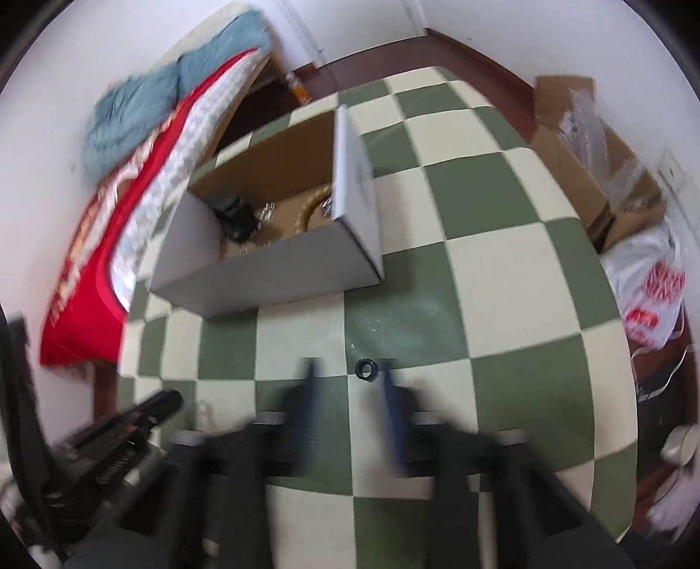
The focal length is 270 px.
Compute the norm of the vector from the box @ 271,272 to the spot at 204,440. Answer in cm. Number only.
11.4
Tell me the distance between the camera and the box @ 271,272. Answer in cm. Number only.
16.1
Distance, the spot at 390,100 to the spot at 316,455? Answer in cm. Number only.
36.9
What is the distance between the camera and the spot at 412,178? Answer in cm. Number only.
20.4
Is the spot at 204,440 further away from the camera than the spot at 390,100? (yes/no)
no
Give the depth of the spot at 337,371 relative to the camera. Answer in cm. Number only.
16.9
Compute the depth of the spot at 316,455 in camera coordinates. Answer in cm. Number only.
15.2
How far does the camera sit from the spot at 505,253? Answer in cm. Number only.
15.3
